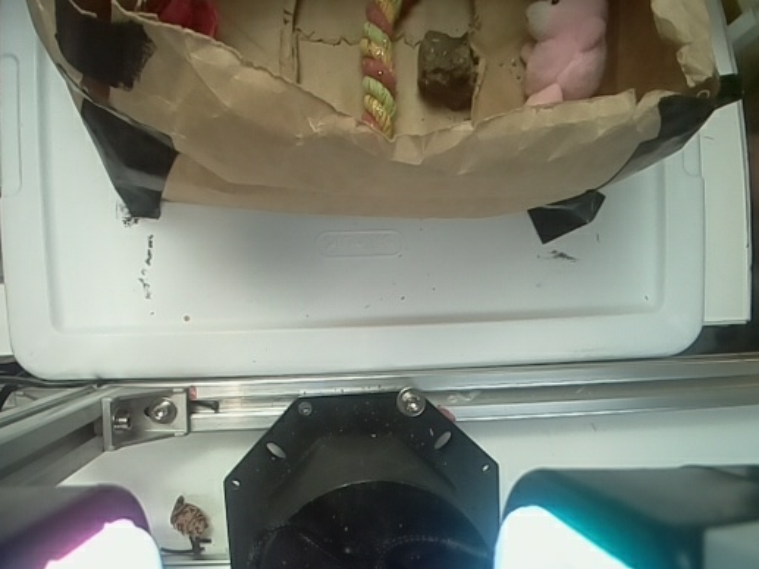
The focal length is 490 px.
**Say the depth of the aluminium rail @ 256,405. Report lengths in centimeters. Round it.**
about 30 cm

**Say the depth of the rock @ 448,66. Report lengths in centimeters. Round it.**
about 26 cm

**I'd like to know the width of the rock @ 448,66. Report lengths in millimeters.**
about 32 mm

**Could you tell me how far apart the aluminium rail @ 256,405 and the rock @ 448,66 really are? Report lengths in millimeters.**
about 224 mm

